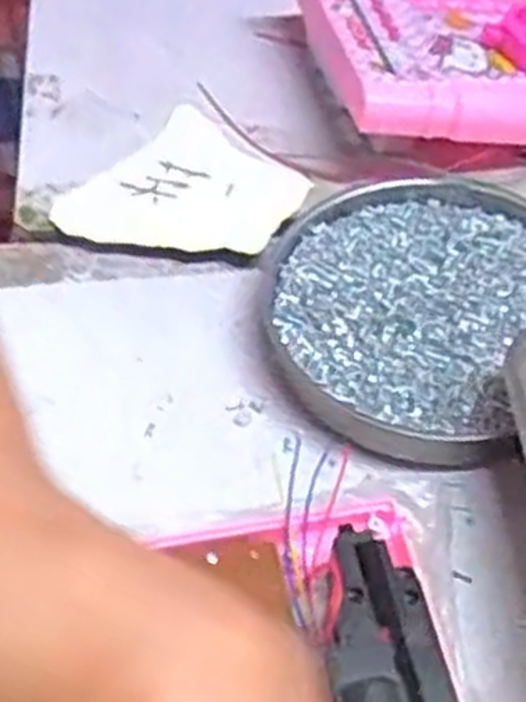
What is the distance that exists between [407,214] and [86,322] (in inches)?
5.80

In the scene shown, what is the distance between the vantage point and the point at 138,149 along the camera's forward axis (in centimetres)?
49.1

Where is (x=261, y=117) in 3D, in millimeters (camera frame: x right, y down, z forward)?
(-1, -109, 502)

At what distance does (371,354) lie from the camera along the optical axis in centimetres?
40.9

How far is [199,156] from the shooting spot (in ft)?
1.595

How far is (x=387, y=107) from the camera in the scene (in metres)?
0.438

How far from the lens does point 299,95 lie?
0.516 meters

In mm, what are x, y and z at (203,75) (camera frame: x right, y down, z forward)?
(-30, -134, 528)

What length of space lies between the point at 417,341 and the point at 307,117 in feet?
0.472

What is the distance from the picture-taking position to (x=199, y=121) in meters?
0.503

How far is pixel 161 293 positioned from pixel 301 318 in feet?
0.214

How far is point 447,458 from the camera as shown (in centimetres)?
37.2

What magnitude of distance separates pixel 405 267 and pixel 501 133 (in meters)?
0.080

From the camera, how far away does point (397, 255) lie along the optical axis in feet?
1.437

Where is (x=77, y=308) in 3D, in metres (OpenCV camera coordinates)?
(-0.081, -0.017, 0.440)

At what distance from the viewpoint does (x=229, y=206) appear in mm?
465
